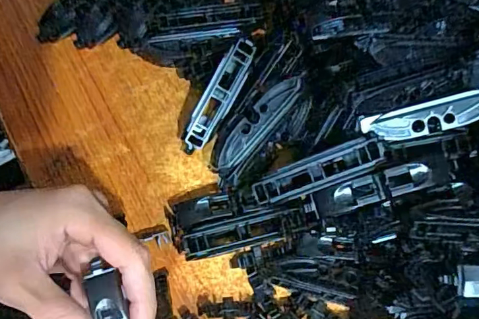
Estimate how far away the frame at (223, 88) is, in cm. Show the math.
Edges: (251, 40), (186, 153)
Physical span ≈ 8.4 cm
Span in pixels = √((251 - 186)² + (153 - 40)²) = 130 px
Focal length ≈ 470 px
Depth = focal length × physical span / span in pixels = 470 × 8.4 / 130 = 30.4 cm
